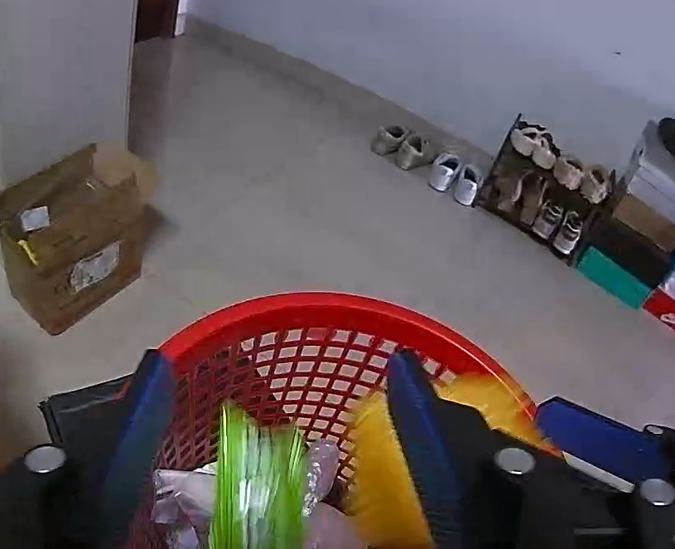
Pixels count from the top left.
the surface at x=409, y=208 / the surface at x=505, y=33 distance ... 70 cm
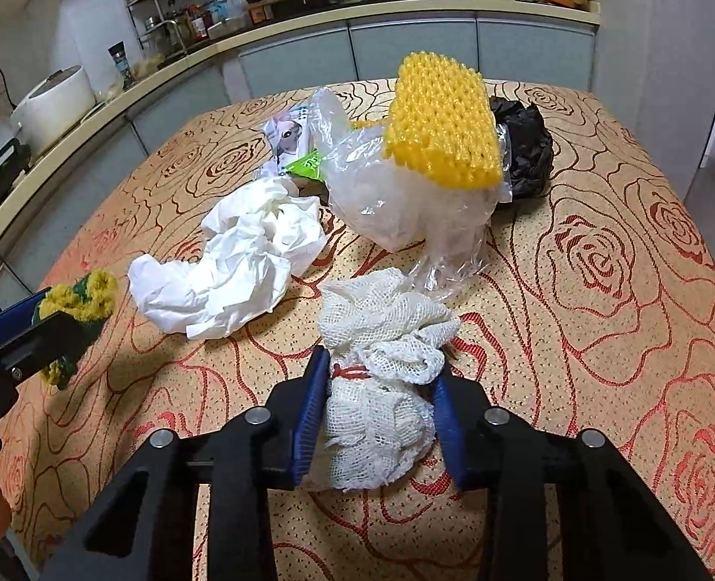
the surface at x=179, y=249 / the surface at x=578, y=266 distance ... 27 cm
